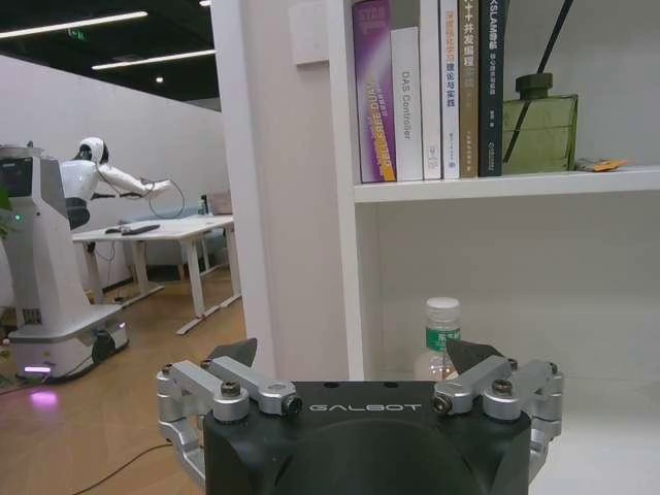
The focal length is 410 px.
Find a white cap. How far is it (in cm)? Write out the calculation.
Pixel: (440, 308)
Edge pixels: (426, 309), (459, 309)
Size in pixels = 459 - 426 = 33 px
Real size ≈ 3.8 cm
Distance = focal length · real size / size in pixels = 410 · 3.8 / 33 = 47.2 cm
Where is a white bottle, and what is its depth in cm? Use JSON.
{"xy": [434, 365], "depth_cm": 47.8}
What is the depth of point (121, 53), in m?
5.57
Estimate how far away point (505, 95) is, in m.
0.60
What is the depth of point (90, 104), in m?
3.93
